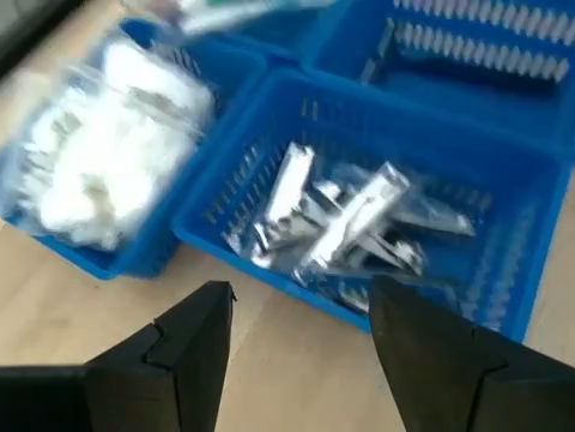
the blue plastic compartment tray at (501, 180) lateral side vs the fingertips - Right.
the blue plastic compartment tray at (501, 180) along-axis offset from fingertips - 95 mm.
